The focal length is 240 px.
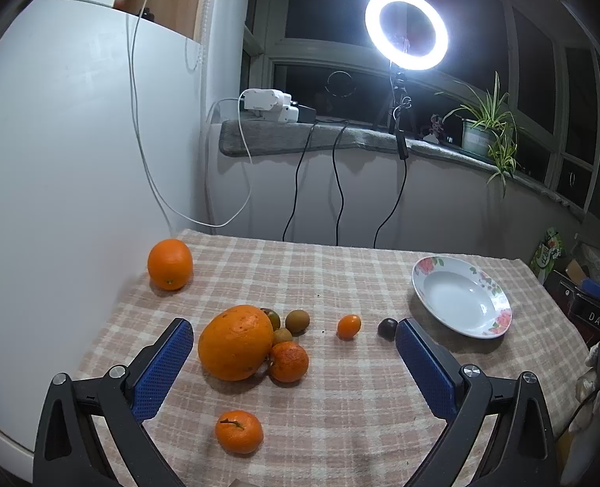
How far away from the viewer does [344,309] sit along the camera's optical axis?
11.66 inches

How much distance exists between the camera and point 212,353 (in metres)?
0.169

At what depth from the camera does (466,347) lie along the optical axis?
0.234m

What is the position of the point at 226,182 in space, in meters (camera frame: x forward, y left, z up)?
(0.557, 0.177, 0.150)

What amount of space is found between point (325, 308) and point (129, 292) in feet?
0.897

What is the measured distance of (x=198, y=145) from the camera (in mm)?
491

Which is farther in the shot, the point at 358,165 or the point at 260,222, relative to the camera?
the point at 260,222

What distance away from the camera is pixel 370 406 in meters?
0.180

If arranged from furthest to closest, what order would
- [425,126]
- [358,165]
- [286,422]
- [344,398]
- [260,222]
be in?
[425,126] > [260,222] > [358,165] > [344,398] > [286,422]

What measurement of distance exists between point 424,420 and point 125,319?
1.158 ft

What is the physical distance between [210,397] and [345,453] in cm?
12.9

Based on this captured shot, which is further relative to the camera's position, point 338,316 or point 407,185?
point 407,185

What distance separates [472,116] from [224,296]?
825 mm

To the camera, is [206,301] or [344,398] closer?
[344,398]

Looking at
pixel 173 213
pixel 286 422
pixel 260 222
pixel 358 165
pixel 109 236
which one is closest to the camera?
pixel 286 422

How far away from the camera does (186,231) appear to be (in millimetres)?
425

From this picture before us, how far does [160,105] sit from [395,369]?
1.638 ft

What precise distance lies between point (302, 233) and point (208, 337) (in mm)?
469

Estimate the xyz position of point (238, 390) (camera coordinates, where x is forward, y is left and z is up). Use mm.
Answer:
(187, 56, -135)

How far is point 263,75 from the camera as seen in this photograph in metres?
1.001

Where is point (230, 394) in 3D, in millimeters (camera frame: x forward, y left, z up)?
(183, 63, -137)

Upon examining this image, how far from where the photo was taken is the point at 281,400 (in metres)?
0.184

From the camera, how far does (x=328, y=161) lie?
1.737 feet
